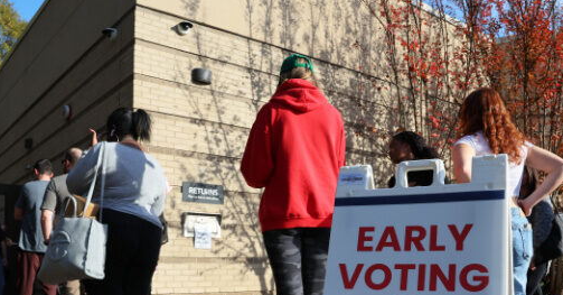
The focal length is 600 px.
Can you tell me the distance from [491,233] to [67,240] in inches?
95.9

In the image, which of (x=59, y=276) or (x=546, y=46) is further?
(x=546, y=46)

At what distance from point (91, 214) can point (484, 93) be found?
2.44 metres

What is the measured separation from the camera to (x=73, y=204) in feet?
12.5

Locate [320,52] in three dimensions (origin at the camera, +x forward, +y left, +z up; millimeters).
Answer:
(10203, -663, 1607)

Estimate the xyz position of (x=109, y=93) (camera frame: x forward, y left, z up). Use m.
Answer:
(8.88, 2.51, 0.78)

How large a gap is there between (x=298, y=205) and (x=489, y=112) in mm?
1165

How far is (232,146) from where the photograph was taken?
8.93 metres

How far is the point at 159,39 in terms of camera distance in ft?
27.5

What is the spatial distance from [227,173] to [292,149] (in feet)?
18.0

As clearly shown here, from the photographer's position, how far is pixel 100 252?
140 inches

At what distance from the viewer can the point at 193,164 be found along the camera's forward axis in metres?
8.39

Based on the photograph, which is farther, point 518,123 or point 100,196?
point 518,123

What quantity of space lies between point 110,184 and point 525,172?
2.95 meters

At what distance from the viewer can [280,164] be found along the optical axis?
3438 mm

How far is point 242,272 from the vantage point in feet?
28.9

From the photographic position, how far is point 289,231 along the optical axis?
326cm

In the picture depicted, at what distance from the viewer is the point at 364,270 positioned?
2549 mm

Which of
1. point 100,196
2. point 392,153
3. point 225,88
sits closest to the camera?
point 100,196

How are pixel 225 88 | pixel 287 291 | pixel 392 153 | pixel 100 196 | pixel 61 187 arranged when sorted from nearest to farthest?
pixel 287 291
pixel 100 196
pixel 392 153
pixel 61 187
pixel 225 88

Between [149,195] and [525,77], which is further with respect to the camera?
[525,77]

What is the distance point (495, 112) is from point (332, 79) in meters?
7.13

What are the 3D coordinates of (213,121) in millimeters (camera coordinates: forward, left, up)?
(8701, 979, 369)
